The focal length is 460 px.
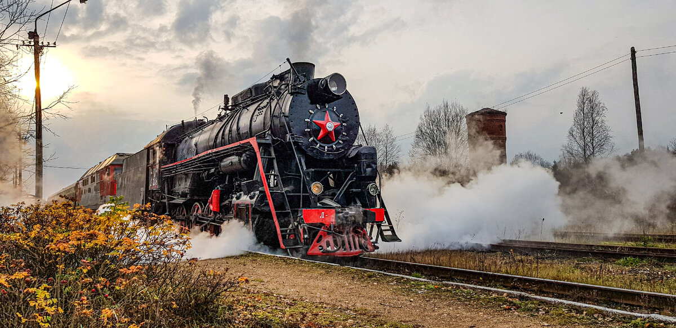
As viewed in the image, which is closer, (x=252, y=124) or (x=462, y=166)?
(x=252, y=124)

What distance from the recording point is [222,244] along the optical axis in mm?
10391

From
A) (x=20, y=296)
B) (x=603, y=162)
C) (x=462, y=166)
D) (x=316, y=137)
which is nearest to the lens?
(x=20, y=296)

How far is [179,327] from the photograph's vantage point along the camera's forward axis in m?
4.43

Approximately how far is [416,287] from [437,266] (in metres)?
0.91

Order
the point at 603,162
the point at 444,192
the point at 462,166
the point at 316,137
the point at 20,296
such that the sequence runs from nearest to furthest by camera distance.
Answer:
the point at 20,296 → the point at 316,137 → the point at 444,192 → the point at 603,162 → the point at 462,166

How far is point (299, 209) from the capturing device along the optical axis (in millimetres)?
8930

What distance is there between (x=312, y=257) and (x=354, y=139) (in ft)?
9.42

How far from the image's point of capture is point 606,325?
4742 millimetres

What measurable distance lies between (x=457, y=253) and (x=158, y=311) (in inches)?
302

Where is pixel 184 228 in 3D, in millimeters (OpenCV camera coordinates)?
(-1936, 810, 5785)

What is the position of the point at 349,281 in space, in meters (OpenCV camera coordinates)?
(0.19, 1.90, 7.40)

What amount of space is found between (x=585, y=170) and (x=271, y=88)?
15.3 m

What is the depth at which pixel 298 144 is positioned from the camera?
9812 millimetres

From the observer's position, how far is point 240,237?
33.9 feet

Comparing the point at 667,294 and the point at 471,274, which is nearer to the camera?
the point at 667,294

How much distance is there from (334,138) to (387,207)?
6544 mm

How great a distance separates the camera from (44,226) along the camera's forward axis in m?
5.13

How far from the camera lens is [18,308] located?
151 inches

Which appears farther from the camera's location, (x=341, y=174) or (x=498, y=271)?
(x=341, y=174)

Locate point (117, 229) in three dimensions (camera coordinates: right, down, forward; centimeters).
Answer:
(-245, 73, 510)

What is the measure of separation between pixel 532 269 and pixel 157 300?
631 centimetres

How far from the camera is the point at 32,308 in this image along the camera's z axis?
3.84 metres
